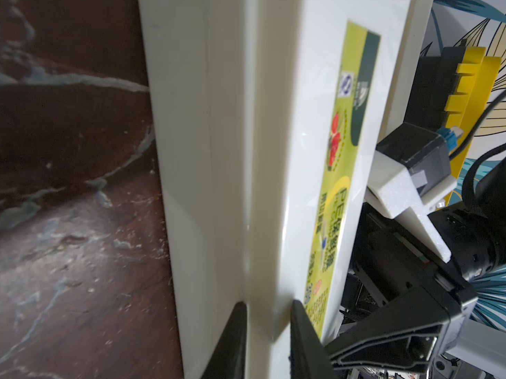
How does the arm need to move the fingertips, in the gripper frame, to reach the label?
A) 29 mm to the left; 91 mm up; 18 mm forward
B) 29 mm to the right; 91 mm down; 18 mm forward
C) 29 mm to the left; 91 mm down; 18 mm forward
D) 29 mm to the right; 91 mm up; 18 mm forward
D
